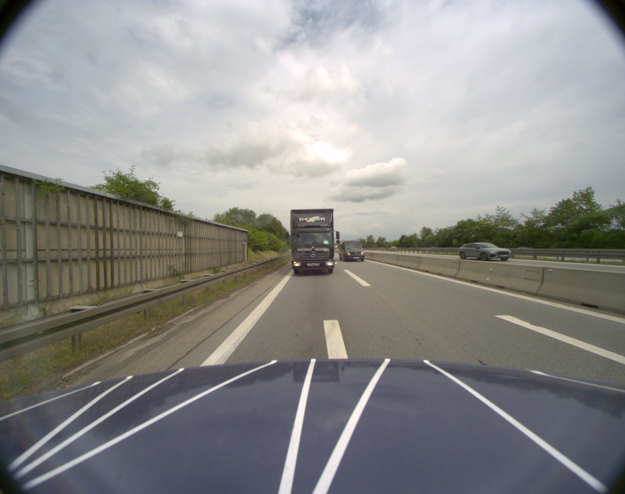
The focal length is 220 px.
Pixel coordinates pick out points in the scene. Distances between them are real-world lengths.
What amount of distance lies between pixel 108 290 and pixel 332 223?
10.2 meters

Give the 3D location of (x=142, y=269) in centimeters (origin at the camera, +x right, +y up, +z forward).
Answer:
(-552, -63, 705)

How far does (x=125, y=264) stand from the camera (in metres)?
6.41

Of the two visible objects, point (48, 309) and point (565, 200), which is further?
point (565, 200)

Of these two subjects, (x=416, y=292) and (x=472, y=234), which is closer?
(x=416, y=292)

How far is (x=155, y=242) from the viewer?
7.61m

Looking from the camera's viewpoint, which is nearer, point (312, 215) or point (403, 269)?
point (312, 215)

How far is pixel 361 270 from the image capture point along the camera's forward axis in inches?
577

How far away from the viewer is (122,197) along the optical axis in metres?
5.99

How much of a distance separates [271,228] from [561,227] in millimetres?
59109

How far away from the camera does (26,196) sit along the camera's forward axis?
13.7 feet

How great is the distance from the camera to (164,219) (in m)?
8.00

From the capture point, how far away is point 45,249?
4469 millimetres

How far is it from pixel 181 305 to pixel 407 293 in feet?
23.2

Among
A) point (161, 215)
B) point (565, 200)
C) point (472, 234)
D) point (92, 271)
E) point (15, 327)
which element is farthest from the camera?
point (472, 234)

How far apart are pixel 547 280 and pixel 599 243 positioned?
152 feet

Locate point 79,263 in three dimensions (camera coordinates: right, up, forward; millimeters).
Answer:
(-5504, -319, 5150)

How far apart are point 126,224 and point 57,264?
6.60 ft

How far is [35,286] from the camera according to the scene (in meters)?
4.35

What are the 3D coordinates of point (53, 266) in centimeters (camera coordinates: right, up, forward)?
(-545, -36, 459)

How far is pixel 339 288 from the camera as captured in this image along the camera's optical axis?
8.81 metres

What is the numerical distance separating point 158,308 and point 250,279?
268 inches

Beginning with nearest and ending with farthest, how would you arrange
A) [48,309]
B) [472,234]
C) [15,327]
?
1. [15,327]
2. [48,309]
3. [472,234]
